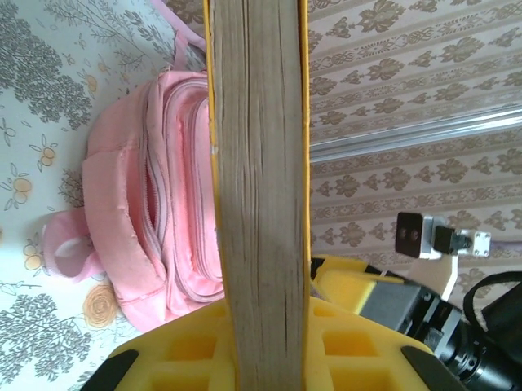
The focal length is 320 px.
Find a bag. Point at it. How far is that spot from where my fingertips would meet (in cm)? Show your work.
Where the fingertips would meet: at (269, 312), depth ≈ 9.4 cm
Bag: at (148, 216), depth ≈ 28.7 cm
Ahead = object depth − fingertip depth = 28.7 − 9.4 = 19.3 cm
Right of the fingertips ≈ -10.7 cm
Down from the fingertips ≈ -1.6 cm
Distance = √(ahead² + right² + down²) = √(19.3² + (-10.7)² + (-1.6)²) = 22.1 cm
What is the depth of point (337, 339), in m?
0.070
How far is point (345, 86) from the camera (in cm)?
68.5
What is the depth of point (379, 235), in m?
0.833
